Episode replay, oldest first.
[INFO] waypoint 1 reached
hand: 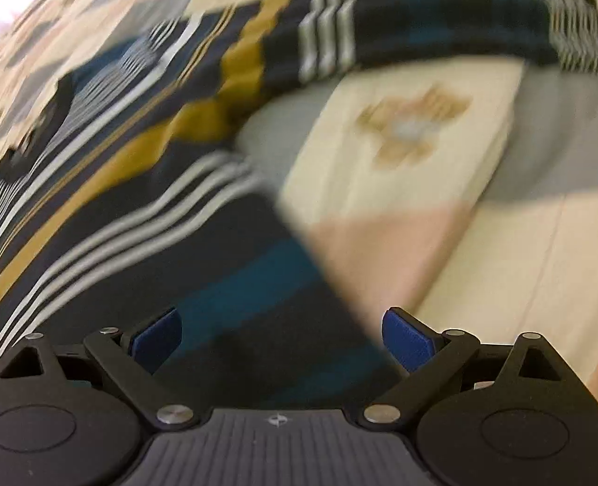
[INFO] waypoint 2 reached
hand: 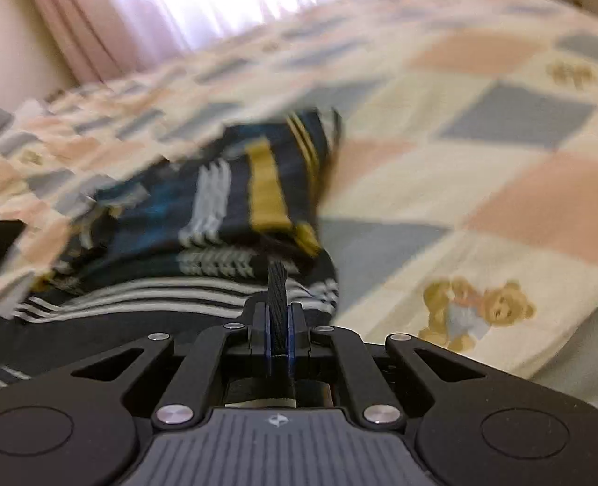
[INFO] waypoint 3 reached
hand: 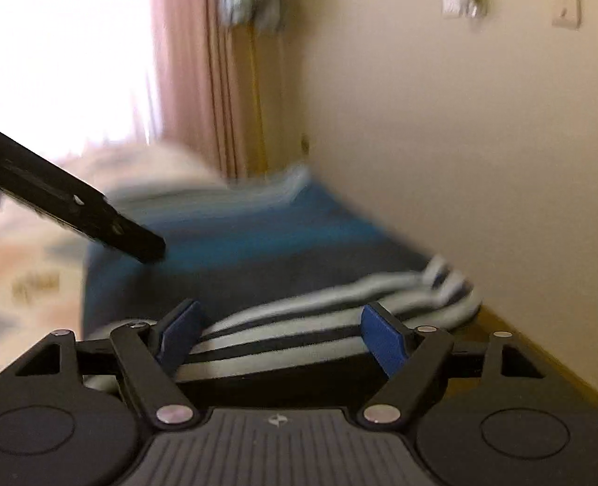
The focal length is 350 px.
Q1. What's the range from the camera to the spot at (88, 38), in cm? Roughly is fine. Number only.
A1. 132

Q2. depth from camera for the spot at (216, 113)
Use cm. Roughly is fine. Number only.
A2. 178

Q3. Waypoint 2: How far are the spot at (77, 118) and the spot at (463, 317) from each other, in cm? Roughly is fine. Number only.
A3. 121

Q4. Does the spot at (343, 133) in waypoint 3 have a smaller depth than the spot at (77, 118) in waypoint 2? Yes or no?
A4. No

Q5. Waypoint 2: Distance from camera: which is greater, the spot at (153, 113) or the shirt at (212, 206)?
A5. spot at (153, 113)

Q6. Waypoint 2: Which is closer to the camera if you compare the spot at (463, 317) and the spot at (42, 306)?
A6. spot at (463, 317)

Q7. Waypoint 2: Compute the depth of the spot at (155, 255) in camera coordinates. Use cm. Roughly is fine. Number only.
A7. 33

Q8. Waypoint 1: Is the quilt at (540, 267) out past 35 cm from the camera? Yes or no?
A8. No

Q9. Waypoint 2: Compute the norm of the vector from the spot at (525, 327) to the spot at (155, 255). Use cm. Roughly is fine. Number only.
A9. 32

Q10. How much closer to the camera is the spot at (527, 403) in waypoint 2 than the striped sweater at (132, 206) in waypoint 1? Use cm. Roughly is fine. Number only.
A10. 16

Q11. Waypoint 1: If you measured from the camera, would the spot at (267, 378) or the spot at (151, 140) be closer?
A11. spot at (267, 378)

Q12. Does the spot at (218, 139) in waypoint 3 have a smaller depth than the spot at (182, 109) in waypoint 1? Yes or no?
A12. No

